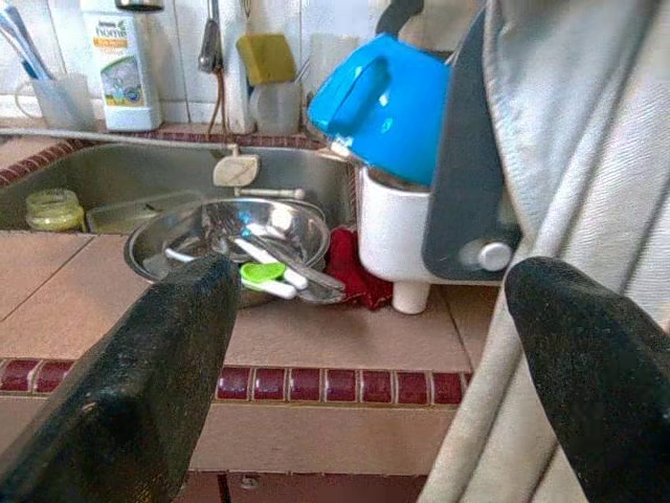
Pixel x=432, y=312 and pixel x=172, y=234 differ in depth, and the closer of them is pixel x=432, y=312.
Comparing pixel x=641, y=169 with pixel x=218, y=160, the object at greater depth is pixel x=218, y=160.
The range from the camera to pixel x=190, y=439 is 7.2 cm.
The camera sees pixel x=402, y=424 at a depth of 22.7 cm.
